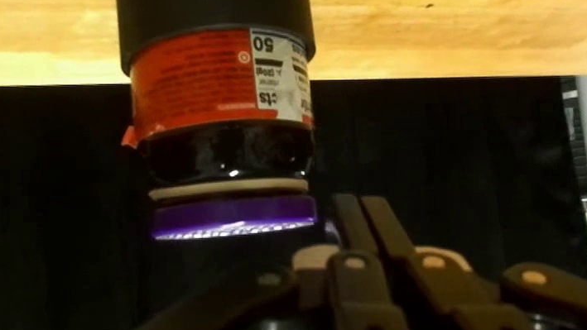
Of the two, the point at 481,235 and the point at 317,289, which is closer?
the point at 317,289

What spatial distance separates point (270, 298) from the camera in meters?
0.114

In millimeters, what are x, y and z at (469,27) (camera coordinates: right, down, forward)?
(128, -100, 451)

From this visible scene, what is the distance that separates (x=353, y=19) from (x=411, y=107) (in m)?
0.399

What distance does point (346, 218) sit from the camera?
0.481 feet

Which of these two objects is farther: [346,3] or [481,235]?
[481,235]

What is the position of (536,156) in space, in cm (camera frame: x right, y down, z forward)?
(31.9, -1.1, 82.9)

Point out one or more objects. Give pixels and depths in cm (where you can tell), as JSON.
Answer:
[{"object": "cup", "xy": [190, 79], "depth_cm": 20.7}, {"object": "tan ring", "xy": [228, 188]}]

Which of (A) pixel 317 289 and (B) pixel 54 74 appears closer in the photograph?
(A) pixel 317 289

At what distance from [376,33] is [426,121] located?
0.374 meters

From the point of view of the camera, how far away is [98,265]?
25.66 inches

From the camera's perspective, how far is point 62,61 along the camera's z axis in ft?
1.333

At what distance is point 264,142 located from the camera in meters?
0.213

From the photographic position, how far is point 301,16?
9.03 inches

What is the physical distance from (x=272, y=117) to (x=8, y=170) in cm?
52.0

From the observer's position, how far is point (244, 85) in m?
0.209

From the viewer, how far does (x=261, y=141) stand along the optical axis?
21.2 centimetres

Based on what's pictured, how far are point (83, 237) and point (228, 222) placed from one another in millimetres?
493
